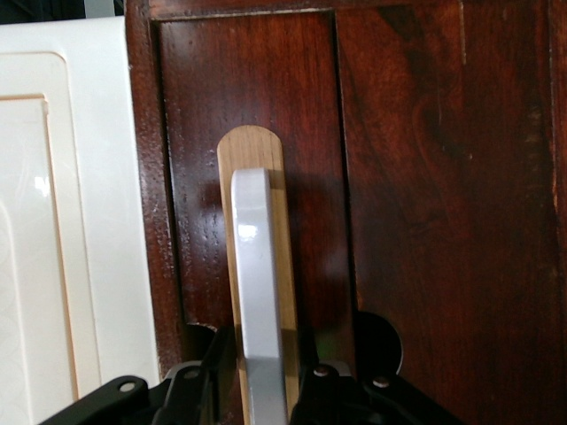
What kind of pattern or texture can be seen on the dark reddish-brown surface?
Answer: It has a glossy wood grain with darker streaks and patches.
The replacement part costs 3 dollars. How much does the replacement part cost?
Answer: 3 dollars
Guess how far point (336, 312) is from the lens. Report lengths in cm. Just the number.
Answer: 15.9
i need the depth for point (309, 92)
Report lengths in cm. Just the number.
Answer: 15.3
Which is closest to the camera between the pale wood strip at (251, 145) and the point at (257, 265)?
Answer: point at (257, 265)
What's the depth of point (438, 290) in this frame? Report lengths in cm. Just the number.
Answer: 15.9
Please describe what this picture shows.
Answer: A black gripper is at the bottom near a long white piece on a round-ended, light wood-coloured strip, with dark reddish-brown wood panels behind and a glossy cream panel on the left.
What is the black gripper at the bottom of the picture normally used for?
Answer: It is used for grasping and holding objects.
